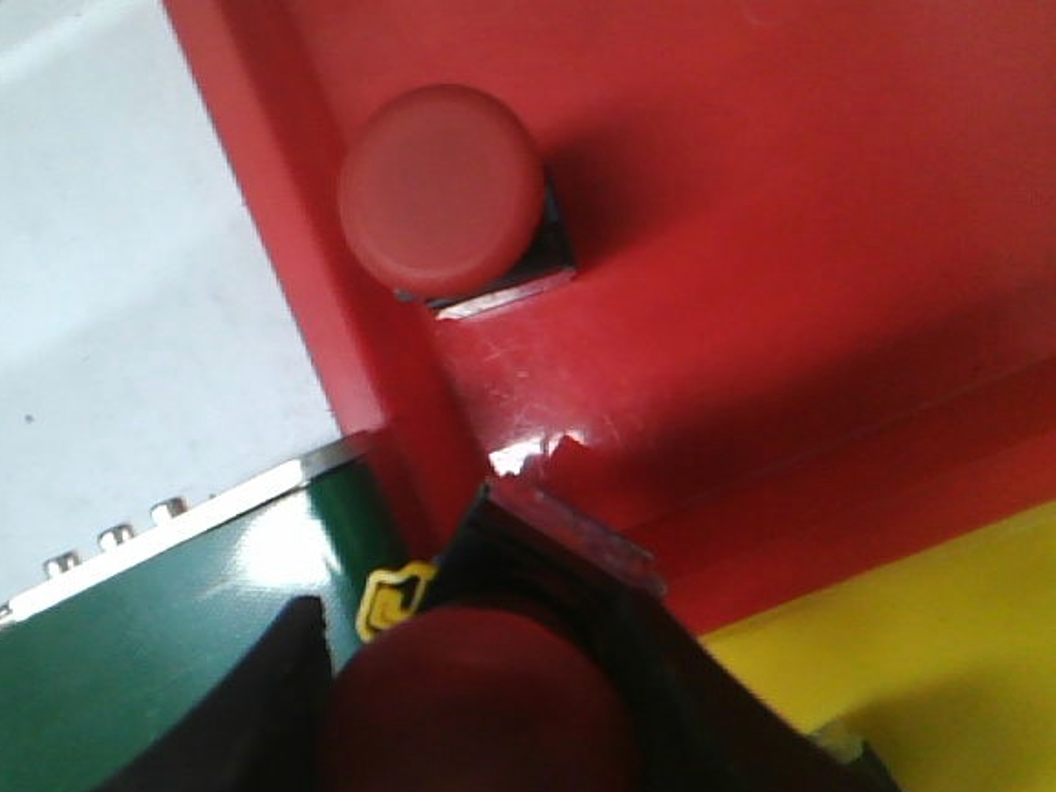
Q1. From the red tray at pixel <789, 375>, in which camera directions and by how much does the red button at pixel <443, 172> lie? Left/right, up/down, forward/back please. Report lengths in mm.
A1. Left by 84 mm, up by 34 mm, back by 61 mm.

Q2. Is a gripper opening of 20 mm too small to fit around the red button?
A2. Yes.

